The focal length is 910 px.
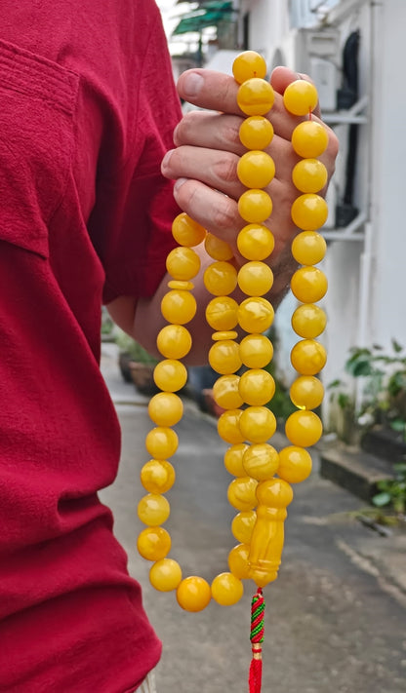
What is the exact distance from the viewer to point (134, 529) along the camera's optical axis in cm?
479

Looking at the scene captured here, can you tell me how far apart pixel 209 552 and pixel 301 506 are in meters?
1.10

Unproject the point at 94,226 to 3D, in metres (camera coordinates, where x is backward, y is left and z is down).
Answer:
(-1.09, 0.13, -0.14)

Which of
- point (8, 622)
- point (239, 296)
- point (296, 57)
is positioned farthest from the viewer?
point (296, 57)

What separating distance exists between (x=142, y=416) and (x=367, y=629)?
5.41 metres

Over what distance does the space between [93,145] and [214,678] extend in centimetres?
264

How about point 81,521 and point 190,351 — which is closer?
point 81,521

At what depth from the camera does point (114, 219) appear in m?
1.08

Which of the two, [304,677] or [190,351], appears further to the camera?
[304,677]

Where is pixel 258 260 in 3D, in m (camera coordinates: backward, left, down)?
(-0.89, -0.05, -0.08)

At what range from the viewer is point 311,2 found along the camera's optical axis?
7.30 metres

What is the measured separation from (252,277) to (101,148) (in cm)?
26

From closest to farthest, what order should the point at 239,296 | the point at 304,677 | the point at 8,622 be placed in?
the point at 8,622, the point at 239,296, the point at 304,677

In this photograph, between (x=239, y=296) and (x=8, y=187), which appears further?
(x=239, y=296)

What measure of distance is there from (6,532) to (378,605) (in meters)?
3.27

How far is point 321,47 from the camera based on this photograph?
258 inches

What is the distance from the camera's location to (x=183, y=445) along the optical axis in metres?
7.43

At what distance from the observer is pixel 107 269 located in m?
1.16

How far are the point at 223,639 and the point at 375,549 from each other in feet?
4.26

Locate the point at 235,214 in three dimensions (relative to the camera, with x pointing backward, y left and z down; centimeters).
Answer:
(-90, -3, -13)

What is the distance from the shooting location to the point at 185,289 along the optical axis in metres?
0.98

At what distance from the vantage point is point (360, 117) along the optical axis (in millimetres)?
6340

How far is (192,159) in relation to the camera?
0.92m
